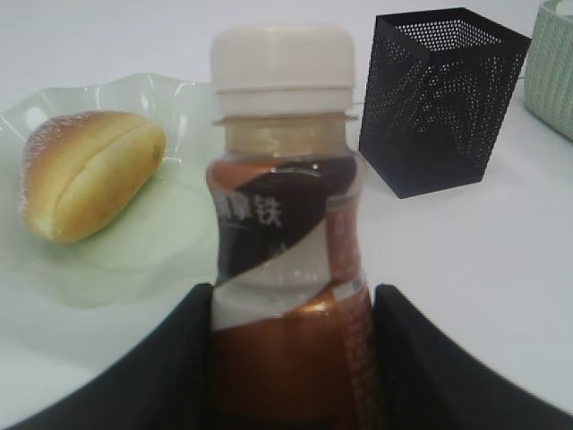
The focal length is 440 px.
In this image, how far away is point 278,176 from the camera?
0.088 meters

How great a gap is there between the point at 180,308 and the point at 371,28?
22.90 inches

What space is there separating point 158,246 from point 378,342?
7.75 inches

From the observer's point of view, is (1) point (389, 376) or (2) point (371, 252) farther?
(2) point (371, 252)

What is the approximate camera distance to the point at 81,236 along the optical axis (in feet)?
0.833

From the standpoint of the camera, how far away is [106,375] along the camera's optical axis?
7.7cm

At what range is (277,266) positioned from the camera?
0.302 ft

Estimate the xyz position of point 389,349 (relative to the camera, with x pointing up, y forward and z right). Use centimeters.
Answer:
(-3.3, 9.9, 2.3)

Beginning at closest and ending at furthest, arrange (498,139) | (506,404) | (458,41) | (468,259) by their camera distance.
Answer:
(506,404), (468,259), (458,41), (498,139)

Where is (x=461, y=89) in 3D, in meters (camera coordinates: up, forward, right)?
(0.069, 0.277, 0.109)

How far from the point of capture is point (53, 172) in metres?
0.243

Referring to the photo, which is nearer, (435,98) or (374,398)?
(374,398)

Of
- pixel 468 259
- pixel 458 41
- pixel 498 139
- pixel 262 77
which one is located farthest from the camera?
pixel 498 139

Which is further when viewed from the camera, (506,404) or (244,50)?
(244,50)

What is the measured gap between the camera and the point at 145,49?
0.530m

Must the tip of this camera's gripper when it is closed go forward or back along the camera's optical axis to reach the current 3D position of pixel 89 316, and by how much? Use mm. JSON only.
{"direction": "forward", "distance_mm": 115}

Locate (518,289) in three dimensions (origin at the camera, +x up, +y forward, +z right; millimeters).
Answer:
(-51, 255, 133)

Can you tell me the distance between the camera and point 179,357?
0.273ft

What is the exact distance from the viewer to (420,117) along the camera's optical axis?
0.928 ft

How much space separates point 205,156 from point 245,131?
0.252 metres

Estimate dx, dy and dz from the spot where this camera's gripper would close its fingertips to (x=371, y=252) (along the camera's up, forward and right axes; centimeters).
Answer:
(-0.1, 15.6, 5.0)

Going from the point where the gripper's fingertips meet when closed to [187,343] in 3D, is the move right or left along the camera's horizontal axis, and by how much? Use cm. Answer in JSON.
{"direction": "left", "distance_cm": 2.2}

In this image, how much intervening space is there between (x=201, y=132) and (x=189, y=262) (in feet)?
0.388

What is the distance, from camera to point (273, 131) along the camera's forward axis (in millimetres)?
92

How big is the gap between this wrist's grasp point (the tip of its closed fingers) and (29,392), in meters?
0.156

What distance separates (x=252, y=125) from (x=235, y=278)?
0.033 meters

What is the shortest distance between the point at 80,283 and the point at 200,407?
0.595 ft
